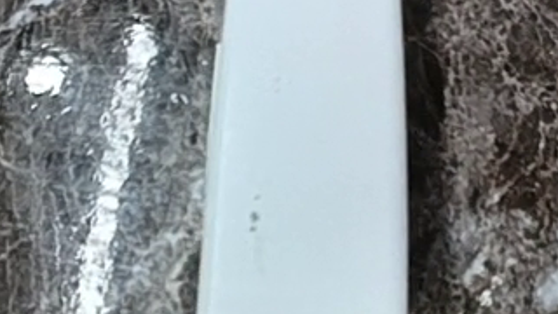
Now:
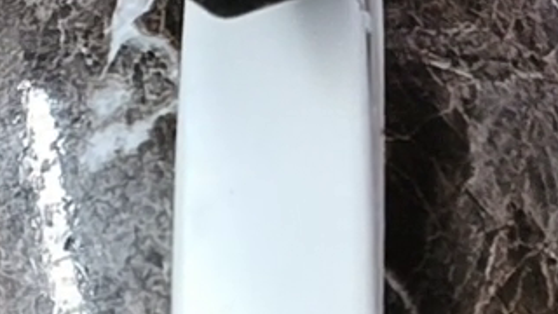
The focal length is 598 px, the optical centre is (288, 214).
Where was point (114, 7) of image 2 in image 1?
out of view
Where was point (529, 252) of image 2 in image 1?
out of view
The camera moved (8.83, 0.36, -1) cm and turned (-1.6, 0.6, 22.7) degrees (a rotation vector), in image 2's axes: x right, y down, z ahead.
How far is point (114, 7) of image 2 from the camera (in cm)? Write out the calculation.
In image 1: out of view, so can't triangulate
Depth by eye: about 12.0 cm
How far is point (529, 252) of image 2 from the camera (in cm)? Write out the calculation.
In image 1: out of view, so can't triangulate
Depth by eye: about 10.3 cm
